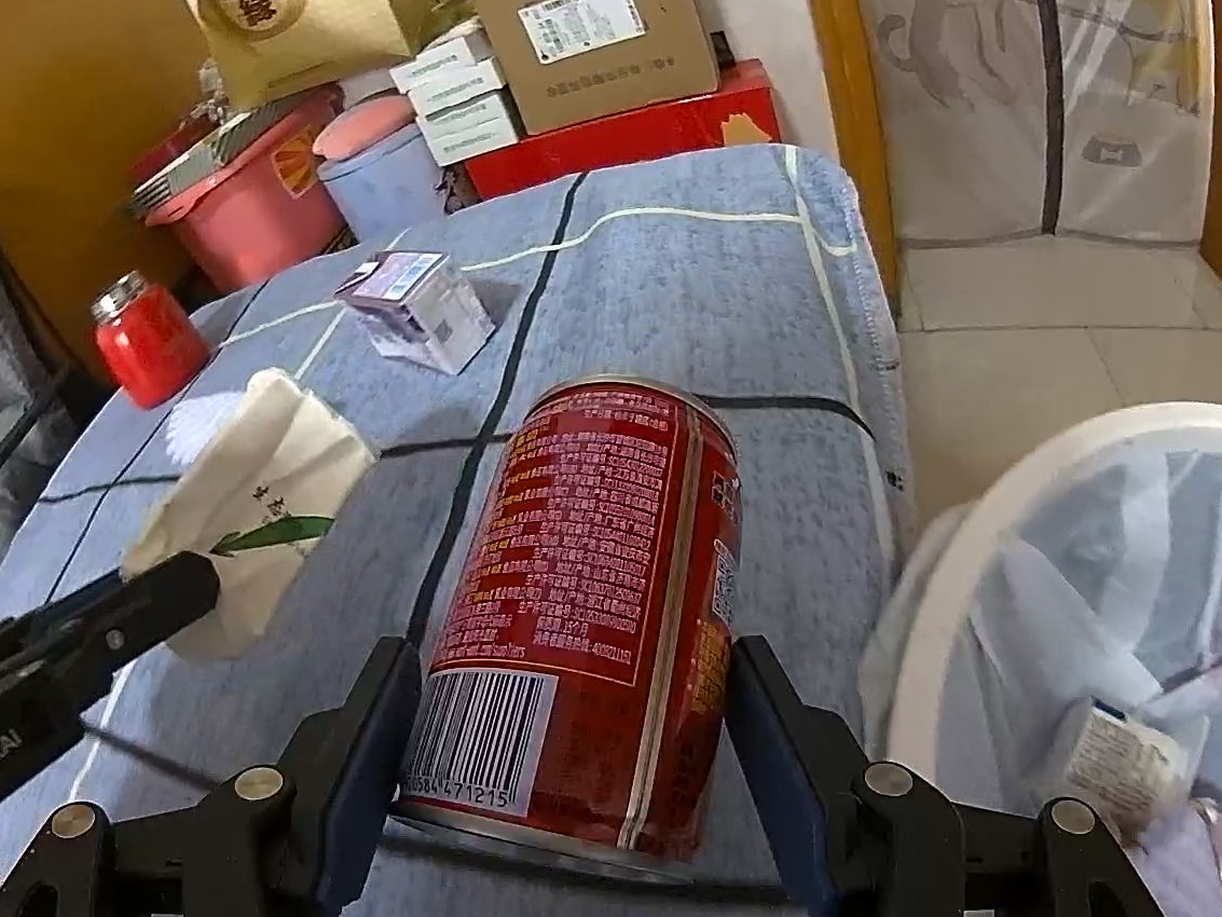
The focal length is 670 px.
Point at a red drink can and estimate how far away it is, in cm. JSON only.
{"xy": [602, 625], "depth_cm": 9.7}
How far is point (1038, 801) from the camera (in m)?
0.199
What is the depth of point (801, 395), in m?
0.231
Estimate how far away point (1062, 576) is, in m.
0.191
